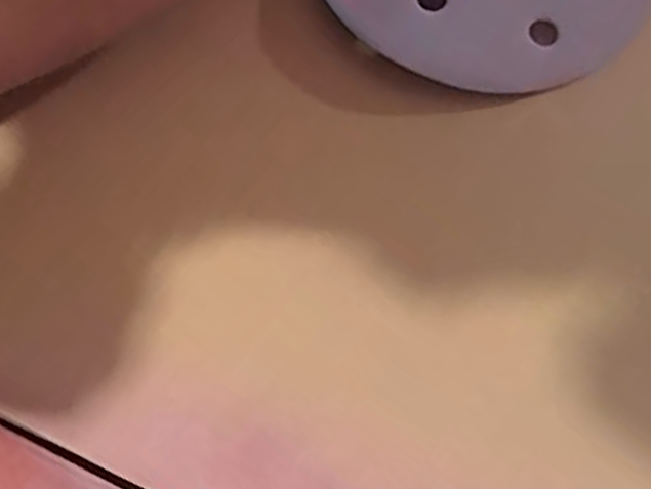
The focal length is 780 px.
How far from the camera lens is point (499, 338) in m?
0.218

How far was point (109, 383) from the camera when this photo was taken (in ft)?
0.728

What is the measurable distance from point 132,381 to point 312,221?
71mm

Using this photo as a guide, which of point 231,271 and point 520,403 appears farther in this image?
point 231,271

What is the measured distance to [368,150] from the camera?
25.0 cm

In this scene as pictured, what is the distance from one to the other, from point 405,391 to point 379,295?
29 millimetres

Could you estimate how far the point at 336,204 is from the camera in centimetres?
24.3

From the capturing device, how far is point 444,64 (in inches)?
9.97

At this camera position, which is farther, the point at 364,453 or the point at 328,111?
the point at 328,111

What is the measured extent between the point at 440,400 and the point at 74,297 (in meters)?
0.113

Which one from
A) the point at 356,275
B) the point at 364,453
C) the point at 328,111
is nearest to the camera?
the point at 364,453

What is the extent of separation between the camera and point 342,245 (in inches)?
9.32

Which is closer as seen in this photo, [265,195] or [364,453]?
[364,453]

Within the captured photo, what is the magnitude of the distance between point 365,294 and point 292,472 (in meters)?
0.055

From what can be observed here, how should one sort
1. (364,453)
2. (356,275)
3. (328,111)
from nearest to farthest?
(364,453)
(356,275)
(328,111)

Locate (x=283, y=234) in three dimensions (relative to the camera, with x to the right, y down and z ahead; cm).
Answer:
(-1.3, -0.3, 23.9)

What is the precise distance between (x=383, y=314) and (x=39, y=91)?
131mm

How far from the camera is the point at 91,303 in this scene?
23.5 cm

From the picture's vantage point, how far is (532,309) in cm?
22.1

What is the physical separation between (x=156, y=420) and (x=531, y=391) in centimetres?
10.4

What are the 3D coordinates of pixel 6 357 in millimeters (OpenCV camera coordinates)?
(-93, 33, 228)

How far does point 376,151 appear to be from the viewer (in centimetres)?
24.9

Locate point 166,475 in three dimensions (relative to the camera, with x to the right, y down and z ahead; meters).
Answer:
(-0.043, 0.062, 0.209)
